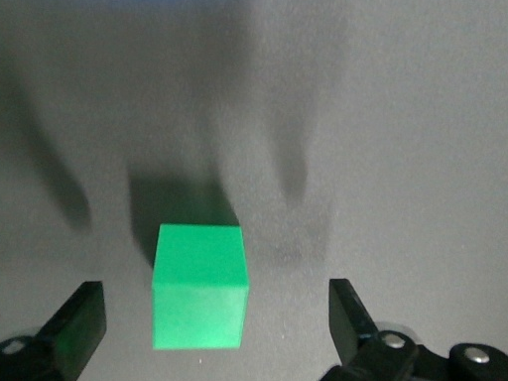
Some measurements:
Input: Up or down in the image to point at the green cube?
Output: up
